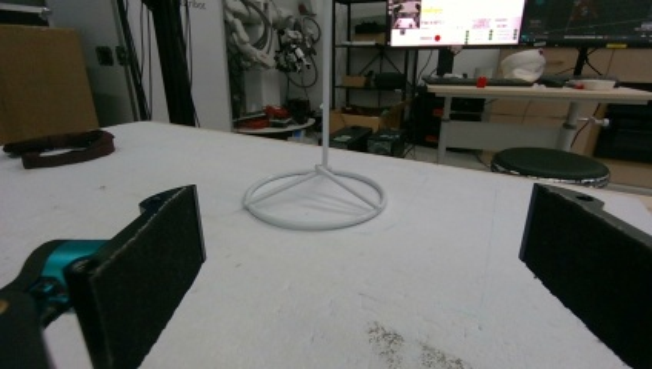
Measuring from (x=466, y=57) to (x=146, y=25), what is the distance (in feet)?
7.597

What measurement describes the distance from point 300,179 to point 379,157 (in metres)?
0.142

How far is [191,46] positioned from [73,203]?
7.923 ft

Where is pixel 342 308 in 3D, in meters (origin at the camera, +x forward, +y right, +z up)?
(0.188, 0.009, -0.070)

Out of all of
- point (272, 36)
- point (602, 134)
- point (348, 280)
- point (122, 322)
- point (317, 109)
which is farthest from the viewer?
point (317, 109)

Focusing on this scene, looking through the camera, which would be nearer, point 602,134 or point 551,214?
point 551,214

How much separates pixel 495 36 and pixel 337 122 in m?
1.513

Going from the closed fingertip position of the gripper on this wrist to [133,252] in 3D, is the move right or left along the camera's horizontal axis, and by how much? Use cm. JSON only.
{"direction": "left", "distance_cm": 4.5}

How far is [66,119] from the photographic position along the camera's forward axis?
176.0 centimetres

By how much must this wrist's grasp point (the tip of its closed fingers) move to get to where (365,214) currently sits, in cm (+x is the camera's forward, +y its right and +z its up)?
(17.3, 2.4, -2.0)

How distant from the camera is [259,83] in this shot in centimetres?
327.2

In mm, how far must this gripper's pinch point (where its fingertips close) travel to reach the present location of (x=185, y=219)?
53

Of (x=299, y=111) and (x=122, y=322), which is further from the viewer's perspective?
(x=299, y=111)

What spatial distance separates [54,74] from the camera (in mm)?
1688

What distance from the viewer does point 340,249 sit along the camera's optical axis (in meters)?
0.243

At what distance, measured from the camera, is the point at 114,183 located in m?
0.363

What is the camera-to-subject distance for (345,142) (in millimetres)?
1699

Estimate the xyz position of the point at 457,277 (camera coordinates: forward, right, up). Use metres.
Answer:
(0.213, 0.084, -0.060)

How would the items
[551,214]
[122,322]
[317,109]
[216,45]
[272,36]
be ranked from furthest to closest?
[317,109], [272,36], [216,45], [551,214], [122,322]

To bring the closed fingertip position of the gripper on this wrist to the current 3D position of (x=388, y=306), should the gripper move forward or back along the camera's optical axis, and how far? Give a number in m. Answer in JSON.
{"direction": "forward", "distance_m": 0.076}

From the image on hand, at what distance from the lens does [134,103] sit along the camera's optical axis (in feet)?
7.014

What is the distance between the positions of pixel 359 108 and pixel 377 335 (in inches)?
119.32

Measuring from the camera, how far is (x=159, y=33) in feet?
4.376

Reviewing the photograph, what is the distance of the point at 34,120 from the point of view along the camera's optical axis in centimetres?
164.0

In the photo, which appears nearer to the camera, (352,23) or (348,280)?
(348,280)

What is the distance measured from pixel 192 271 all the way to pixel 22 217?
30.2 cm

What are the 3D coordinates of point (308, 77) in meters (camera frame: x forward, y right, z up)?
(3.711, -0.200, 1.180)
